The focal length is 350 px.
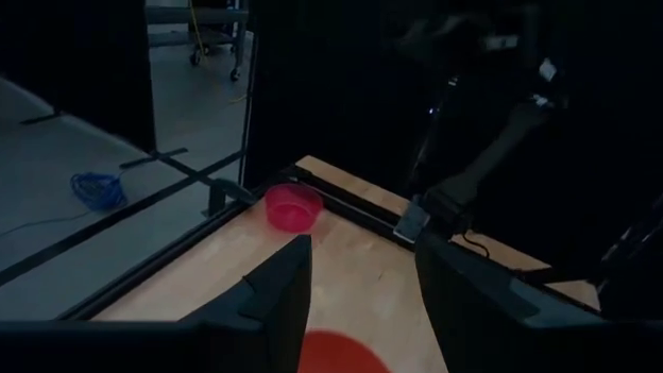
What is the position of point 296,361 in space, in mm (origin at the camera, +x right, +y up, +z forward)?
(-8, -43, 83)

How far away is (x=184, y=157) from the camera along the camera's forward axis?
224.8cm

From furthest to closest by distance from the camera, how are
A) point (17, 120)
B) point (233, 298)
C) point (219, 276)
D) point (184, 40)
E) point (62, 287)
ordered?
point (184, 40) → point (17, 120) → point (62, 287) → point (219, 276) → point (233, 298)

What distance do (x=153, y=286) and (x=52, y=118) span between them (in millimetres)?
2517

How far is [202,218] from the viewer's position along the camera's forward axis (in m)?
1.826

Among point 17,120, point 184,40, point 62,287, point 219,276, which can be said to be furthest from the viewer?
point 184,40

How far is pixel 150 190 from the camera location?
192.5 centimetres

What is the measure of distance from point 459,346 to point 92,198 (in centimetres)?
209.3

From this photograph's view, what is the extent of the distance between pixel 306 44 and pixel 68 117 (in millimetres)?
2047

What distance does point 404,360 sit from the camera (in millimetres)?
504

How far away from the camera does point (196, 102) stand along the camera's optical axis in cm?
294.4

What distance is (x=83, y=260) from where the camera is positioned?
145.4 centimetres

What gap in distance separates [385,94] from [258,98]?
597mm

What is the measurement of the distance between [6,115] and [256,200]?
2.552 m

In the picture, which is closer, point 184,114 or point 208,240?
point 208,240

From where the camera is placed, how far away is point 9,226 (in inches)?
59.81

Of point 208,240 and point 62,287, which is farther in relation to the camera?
point 62,287

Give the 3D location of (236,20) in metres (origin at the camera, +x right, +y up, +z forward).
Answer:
(-0.899, 1.563, 3.251)

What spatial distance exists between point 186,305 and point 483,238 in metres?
0.663

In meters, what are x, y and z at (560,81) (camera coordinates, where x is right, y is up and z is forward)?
(0.393, 0.180, 0.587)

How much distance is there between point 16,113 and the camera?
7.502 ft

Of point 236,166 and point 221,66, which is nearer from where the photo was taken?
point 236,166

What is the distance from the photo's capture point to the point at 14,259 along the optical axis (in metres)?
1.388
